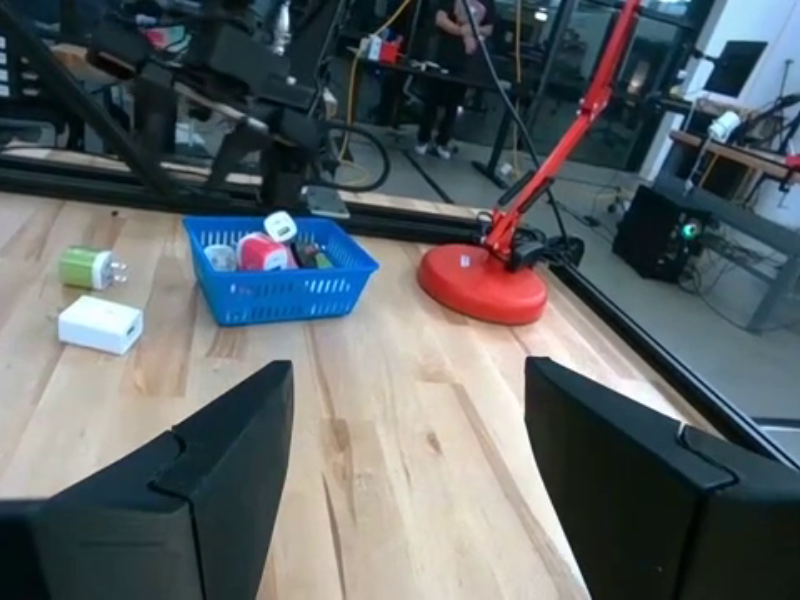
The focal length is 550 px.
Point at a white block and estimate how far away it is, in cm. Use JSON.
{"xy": [99, 324], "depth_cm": 38.7}
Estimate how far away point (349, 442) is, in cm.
36.8
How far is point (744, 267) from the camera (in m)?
3.048
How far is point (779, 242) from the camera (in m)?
2.802
